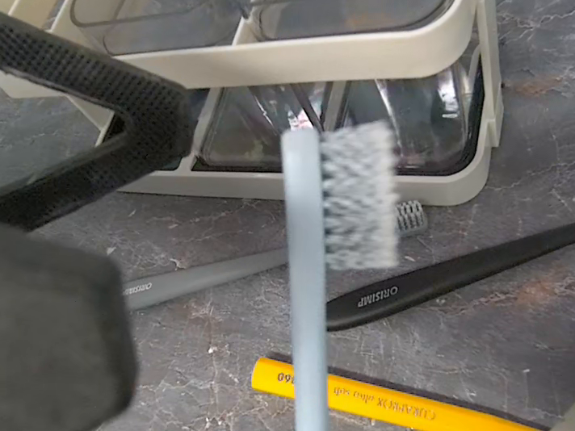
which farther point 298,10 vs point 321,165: point 298,10
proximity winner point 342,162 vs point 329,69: point 342,162
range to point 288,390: 22.9 cm
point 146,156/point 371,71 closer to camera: point 146,156
